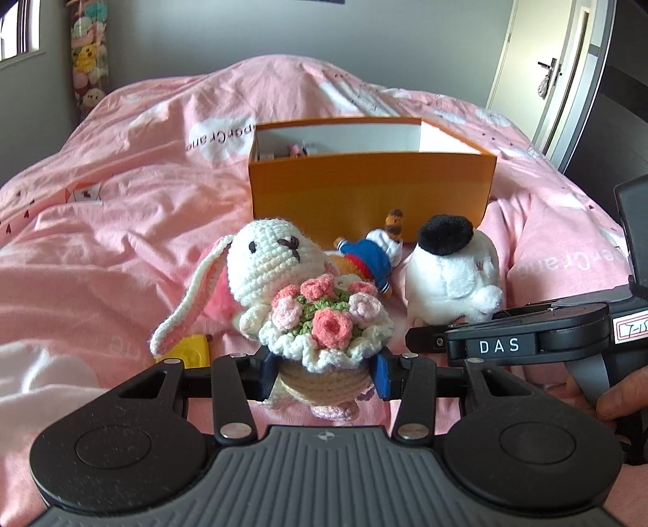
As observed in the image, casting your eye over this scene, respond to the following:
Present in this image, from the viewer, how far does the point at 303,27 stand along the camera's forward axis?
1561 millimetres

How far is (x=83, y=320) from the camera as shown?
0.199 m

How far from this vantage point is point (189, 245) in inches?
12.26

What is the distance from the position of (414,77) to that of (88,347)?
2.531 metres

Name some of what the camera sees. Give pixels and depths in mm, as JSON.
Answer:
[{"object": "door", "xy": [543, 72], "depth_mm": 1390}, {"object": "white crochet bunny", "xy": [279, 260], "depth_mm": 147}, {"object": "open orange box", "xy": [372, 190], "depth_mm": 323}, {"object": "pink duvet", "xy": [120, 181], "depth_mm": 389}]

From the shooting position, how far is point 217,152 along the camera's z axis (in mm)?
519

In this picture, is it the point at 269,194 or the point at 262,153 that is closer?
the point at 269,194

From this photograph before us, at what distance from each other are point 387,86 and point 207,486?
8.087 feet

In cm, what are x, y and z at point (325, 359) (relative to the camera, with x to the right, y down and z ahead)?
(0.0, 3.5, 11.4)

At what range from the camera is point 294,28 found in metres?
1.548

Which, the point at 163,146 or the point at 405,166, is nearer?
the point at 405,166

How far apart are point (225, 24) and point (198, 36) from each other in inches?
7.79

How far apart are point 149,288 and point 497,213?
417 mm

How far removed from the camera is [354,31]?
163.0cm

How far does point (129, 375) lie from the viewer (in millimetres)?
195

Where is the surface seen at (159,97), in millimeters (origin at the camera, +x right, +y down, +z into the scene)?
(-534, -553, 744)

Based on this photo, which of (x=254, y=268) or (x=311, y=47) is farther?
(x=311, y=47)

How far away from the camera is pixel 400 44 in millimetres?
1736
